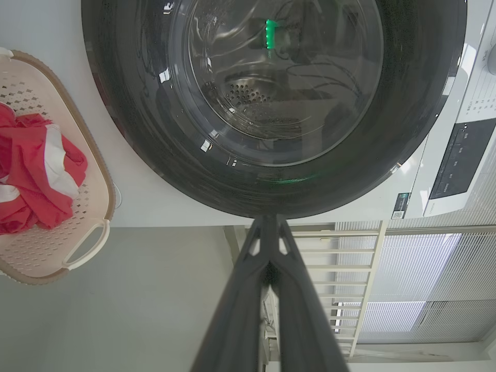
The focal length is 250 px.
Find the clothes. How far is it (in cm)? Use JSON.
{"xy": [5, 165], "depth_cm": 32.6}
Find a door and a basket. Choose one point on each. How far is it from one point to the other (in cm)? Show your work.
Door: pixel (403, 103), depth ≈ 35.3 cm
Basket: pixel (93, 165), depth ≈ 45.7 cm
Gap across the image ≈ 52.1 cm
Depth gap = 45.7 - 35.3 = 10.4 cm
Total distance = sqrt(gap across the image^2 + depth gap^2) = sqrt(52.1^2 + 10.4^2) = 53.1 cm
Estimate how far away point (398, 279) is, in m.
2.280
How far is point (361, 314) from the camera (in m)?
2.390
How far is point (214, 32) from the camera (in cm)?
37.7
